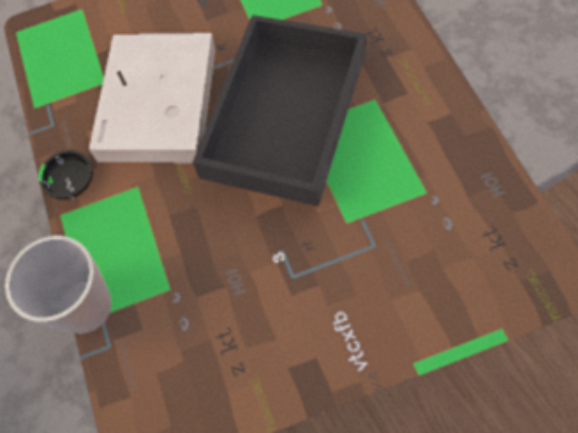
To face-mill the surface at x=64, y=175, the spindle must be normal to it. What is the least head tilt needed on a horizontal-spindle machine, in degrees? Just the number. 89
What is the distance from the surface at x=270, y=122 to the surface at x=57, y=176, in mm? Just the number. 222
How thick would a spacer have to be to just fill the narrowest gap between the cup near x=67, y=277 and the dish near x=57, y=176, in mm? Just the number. 81
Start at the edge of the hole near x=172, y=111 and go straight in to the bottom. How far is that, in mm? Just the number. 4
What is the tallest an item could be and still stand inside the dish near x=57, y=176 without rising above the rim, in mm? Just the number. 11
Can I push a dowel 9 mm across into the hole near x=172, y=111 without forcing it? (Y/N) Y
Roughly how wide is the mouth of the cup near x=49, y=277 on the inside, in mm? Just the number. 67
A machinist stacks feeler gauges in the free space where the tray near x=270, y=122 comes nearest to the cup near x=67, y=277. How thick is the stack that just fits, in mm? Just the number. 130
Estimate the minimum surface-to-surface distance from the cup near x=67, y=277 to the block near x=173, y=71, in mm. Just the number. 122
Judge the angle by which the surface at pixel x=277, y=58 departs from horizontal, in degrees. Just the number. 0
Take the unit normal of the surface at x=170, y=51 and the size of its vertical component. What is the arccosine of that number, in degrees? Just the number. 0
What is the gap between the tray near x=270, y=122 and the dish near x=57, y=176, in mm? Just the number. 105
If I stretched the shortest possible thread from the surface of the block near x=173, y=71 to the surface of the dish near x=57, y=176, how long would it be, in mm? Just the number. 6
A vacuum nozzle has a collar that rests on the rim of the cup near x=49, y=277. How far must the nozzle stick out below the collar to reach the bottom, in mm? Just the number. 76
